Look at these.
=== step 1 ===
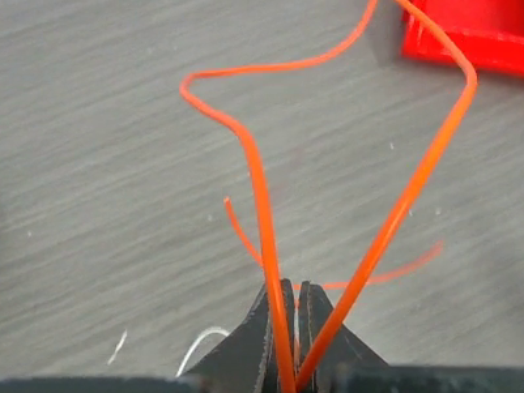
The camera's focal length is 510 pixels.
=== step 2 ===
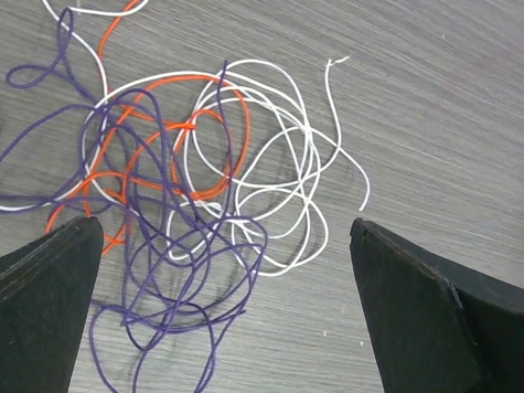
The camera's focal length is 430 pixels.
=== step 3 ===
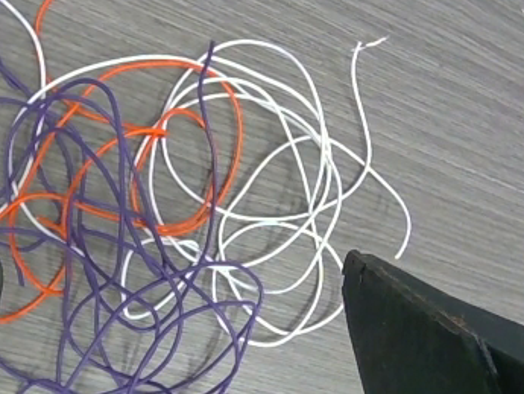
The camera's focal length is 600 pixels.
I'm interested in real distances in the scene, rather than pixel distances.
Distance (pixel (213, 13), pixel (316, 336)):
0.169 m
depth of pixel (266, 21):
0.301 m
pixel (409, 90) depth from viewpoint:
0.337 m
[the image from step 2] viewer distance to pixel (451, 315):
0.086 m
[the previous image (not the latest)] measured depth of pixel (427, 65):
0.365 m
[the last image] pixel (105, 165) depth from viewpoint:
0.262 m
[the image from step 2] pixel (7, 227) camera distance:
0.234 m
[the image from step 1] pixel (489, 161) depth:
0.399 m
